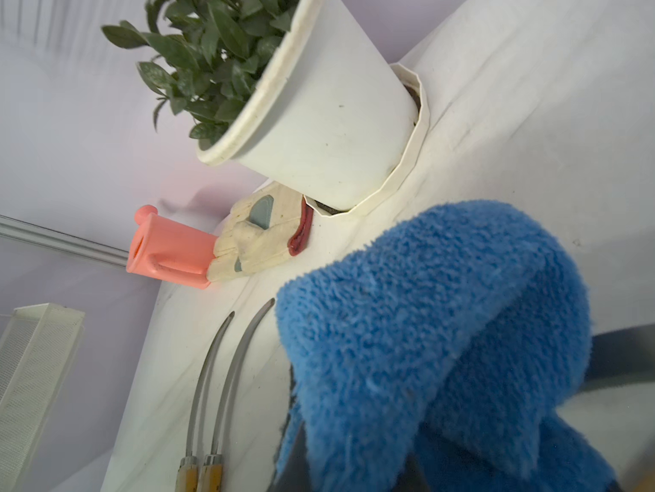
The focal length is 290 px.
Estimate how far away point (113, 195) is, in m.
0.564
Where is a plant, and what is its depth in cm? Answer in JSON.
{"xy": [230, 16], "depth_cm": 16.5}
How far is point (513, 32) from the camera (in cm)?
22.8
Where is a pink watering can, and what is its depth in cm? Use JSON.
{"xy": [171, 250], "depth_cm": 45.3}
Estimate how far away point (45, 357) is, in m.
0.503
